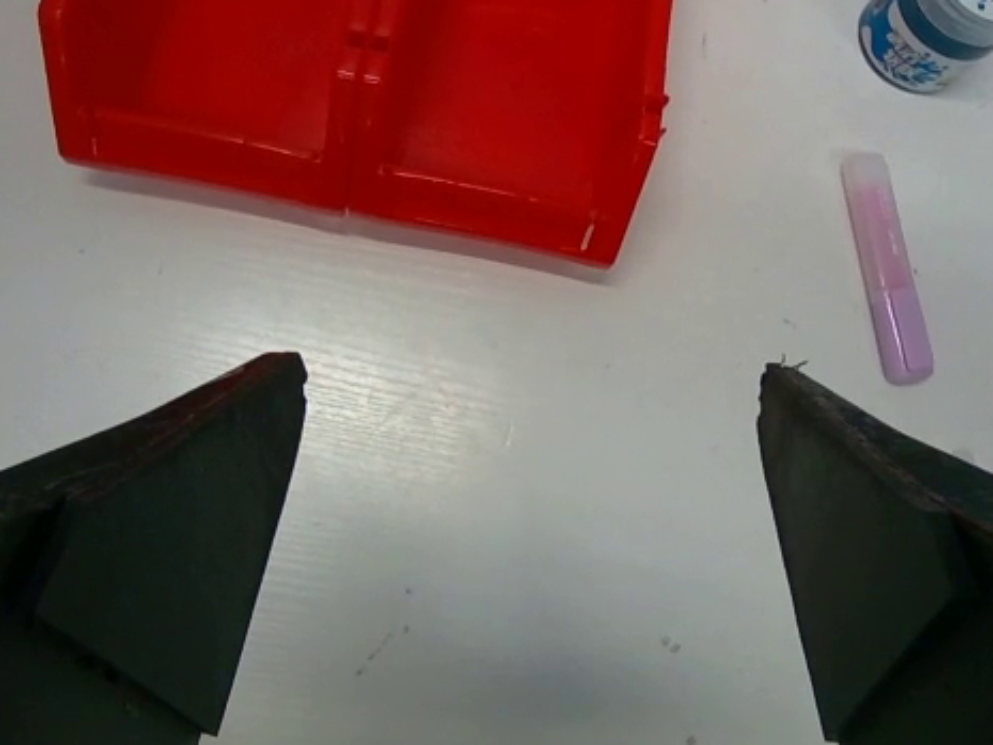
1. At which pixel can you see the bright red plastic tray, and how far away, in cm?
(475,203), 35.9 cm
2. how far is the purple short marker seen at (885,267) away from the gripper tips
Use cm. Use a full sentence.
The separation between the fingertips and the purple short marker seen at (885,267) measures 31.4 cm.
